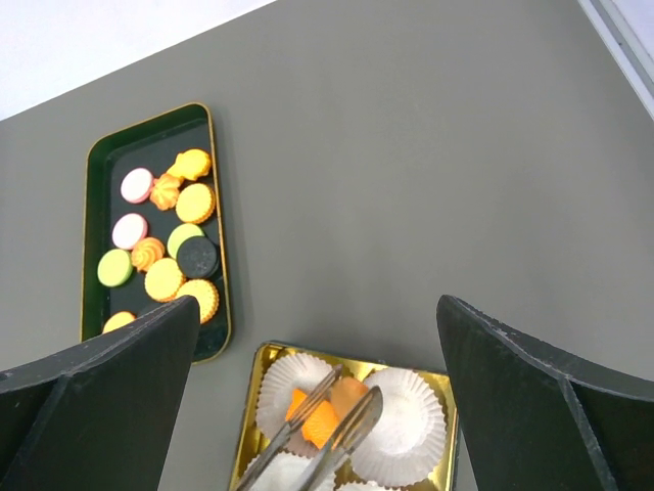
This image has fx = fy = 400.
If the photo were flipped vertically, which side would the cupped orange cookie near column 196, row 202 be on, left or right?
1) right
2) left
2
Taking horizontal pixel position as a number rising toward the right, does the cupped orange cookie score lower than the white paper cup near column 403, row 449?
1) yes
2) no
1
If the robot collected items in top-down order as shown in the photo, which of the white paper cup or the cupped orange cookie would be collected later?
1) the white paper cup
2) the cupped orange cookie
1
If a conveyor moved the white paper cup sideways until it reached the gripper, would it carry the white paper cup left or right in the camera image?
1) left
2) right
1
